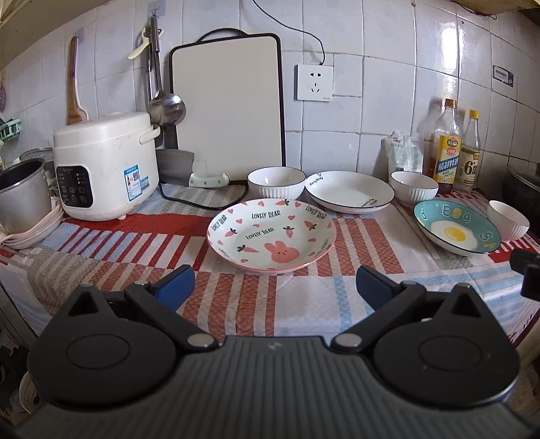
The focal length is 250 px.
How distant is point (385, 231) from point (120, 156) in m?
0.523

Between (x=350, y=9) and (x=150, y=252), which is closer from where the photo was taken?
(x=150, y=252)

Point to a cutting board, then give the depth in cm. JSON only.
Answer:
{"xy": [228, 101], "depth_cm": 55.1}

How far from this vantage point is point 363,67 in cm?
52.1

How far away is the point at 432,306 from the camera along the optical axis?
0.078 m

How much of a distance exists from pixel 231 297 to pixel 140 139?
0.384 m

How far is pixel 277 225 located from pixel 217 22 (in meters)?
0.507

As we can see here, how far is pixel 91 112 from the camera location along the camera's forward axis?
58.5 centimetres

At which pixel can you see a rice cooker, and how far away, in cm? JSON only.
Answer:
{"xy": [105, 165], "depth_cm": 39.5}

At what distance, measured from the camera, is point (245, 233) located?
0.419 m

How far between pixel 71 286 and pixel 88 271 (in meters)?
0.043

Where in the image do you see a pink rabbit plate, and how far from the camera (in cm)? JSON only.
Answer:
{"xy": [272, 235], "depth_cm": 41.6}

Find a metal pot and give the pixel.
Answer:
(22,196)

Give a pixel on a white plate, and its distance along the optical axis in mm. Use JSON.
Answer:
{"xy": [349, 191], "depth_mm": 569}

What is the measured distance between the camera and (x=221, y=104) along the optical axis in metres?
0.554

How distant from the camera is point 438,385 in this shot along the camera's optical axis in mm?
37

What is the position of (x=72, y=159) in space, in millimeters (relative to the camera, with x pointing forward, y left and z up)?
(365, 386, 96)

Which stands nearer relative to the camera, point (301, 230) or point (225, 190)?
point (301, 230)

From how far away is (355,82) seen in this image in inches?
21.30

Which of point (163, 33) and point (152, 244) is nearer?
point (152, 244)

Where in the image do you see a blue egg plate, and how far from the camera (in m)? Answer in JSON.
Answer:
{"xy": [457, 226], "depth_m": 0.416}

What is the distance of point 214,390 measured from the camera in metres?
0.042

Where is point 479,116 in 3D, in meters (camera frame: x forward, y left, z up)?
(0.532, -0.633, 0.281)
